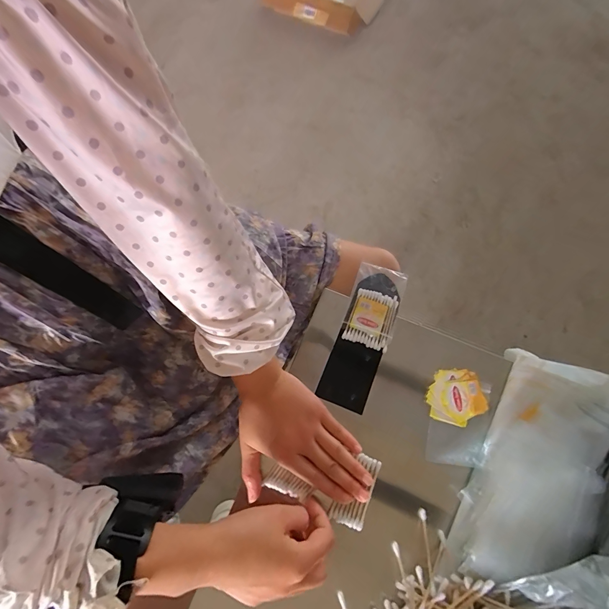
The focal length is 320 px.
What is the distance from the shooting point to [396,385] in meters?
2.547

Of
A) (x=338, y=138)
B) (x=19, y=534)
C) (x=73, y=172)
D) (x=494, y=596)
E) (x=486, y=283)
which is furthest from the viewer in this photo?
(x=338, y=138)

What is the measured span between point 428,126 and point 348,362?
120.3 cm

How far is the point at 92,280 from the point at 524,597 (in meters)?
0.512

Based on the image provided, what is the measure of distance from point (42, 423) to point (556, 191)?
1497mm

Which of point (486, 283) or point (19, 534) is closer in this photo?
point (19, 534)

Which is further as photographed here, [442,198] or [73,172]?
[442,198]

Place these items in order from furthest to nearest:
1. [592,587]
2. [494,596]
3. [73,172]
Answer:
[494,596], [592,587], [73,172]

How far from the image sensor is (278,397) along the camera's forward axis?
34.4 cm

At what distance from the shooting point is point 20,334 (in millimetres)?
295

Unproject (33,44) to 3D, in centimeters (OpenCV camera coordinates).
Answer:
(-11.9, -11.5, 14.0)

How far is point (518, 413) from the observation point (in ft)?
1.224

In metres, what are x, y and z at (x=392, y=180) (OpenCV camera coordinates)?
(0.312, -0.438, 1.115)

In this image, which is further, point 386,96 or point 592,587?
point 386,96

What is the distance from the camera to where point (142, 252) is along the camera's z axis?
0.753ft

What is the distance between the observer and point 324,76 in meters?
1.485

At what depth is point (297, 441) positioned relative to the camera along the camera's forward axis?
1.119 feet

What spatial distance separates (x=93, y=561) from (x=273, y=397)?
184 mm

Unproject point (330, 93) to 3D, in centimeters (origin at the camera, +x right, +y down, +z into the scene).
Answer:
(11.7, -94.5, 141.7)

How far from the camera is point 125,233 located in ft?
0.718

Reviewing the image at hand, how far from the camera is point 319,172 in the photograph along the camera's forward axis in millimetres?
1083

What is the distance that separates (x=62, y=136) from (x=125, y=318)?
0.217 metres

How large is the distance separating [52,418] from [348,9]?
5.110 feet
